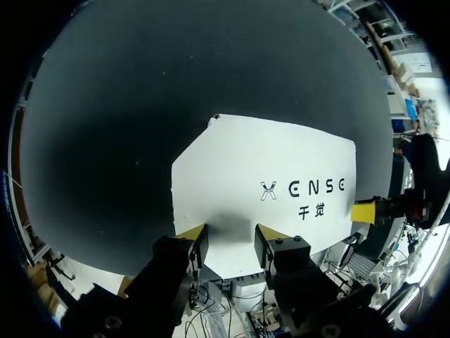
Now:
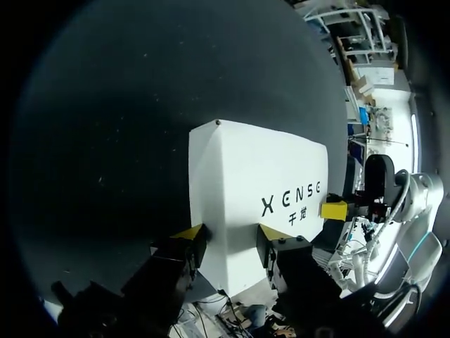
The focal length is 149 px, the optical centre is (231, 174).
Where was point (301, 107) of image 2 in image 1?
[323, 98]
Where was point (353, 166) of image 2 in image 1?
[401, 165]
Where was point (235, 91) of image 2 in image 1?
[243, 91]
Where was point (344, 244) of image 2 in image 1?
[390, 254]
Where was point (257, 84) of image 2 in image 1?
[267, 81]
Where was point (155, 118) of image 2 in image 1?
[177, 120]
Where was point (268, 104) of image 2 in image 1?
[280, 98]
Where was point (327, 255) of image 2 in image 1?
[370, 264]
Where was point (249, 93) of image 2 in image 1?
[258, 90]
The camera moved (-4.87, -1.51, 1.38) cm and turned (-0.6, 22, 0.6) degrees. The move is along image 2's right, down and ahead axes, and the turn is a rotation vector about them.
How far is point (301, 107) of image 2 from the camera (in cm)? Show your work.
Same point in image 1: (323, 98)
Lens distortion: too large to triangulate
Depth by eye ≈ 21.1 cm
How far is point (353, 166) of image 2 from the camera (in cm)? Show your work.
Same point in image 1: (401, 165)
Lens distortion: too large to triangulate
Depth by eye ≈ 78.4 cm
